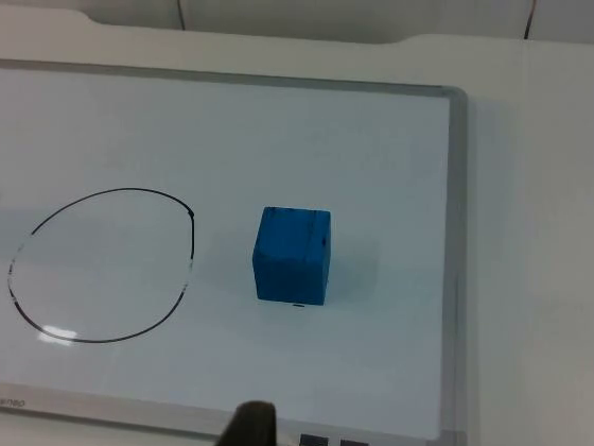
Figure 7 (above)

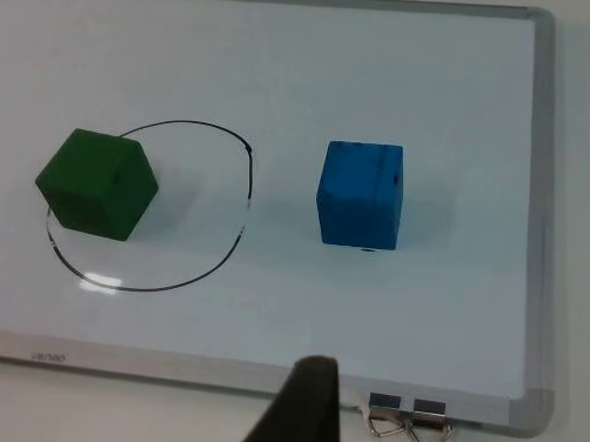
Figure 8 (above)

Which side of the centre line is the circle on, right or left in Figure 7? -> left
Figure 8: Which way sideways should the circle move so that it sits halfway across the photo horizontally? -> right
